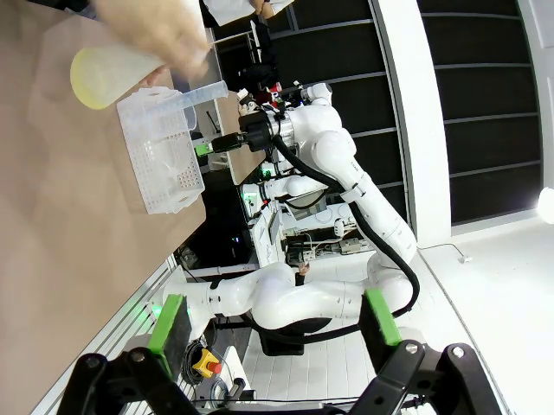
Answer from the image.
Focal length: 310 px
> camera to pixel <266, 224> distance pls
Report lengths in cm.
230.0 centimeters
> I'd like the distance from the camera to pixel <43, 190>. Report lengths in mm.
385 millimeters
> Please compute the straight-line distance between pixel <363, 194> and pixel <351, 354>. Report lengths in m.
2.887 meters
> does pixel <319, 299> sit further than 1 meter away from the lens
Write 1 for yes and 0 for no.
0
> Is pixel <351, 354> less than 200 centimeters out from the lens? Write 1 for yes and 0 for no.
0
